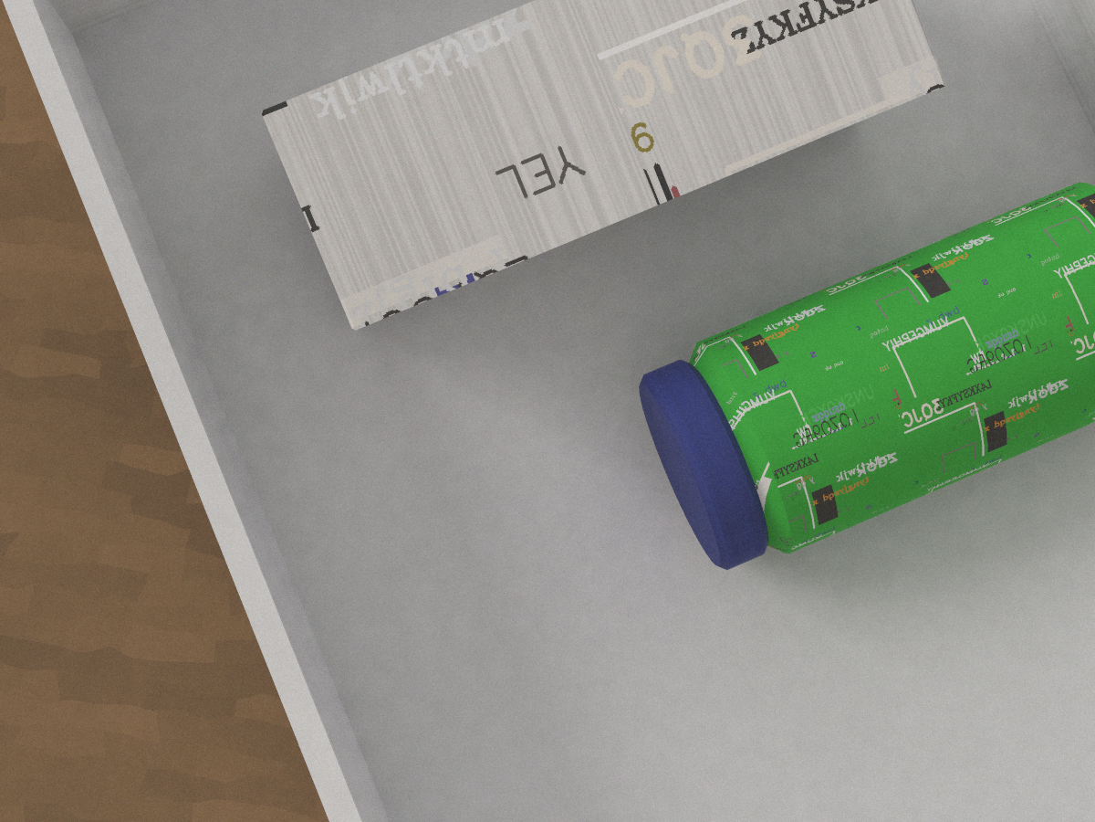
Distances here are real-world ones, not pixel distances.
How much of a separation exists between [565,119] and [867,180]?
0.441 ft

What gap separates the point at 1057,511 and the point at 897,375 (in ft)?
0.31

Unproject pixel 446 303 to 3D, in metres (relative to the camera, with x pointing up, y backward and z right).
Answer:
(0.033, -0.578, -0.031)

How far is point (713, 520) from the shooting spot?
0.51 m

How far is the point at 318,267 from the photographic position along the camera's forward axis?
0.58 m

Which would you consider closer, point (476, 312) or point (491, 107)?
point (491, 107)

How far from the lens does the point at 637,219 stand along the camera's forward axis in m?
0.58

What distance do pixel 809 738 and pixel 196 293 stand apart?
0.23m

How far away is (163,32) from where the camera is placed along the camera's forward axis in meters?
0.59

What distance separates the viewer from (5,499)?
0.57 m

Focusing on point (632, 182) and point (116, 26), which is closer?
point (632, 182)

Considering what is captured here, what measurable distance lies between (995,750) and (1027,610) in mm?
43

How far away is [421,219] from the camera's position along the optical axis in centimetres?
48.8

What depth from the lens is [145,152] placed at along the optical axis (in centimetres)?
58.6

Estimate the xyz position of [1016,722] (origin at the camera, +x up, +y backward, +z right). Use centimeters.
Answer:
(-9.3, -55.8, 14.0)

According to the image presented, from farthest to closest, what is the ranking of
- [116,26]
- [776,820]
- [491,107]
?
1. [116,26]
2. [776,820]
3. [491,107]

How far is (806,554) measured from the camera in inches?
22.28
